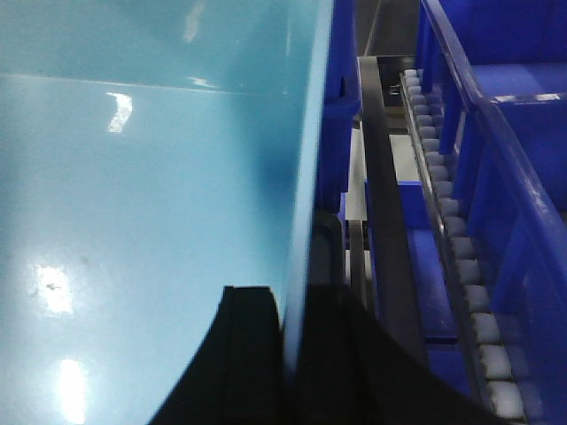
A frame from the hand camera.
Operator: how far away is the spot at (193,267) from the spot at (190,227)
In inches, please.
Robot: My estimate is 0.8 in.
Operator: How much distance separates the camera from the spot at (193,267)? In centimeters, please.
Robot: Maybe 20.0 cm.
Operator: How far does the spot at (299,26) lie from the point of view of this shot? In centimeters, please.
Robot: Approximately 20.6 cm.
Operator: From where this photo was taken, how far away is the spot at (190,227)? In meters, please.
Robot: 0.209 m from the camera.
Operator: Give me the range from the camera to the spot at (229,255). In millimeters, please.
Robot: It's roughly 203 mm from the lens.
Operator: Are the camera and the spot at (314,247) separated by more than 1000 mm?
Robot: Nope
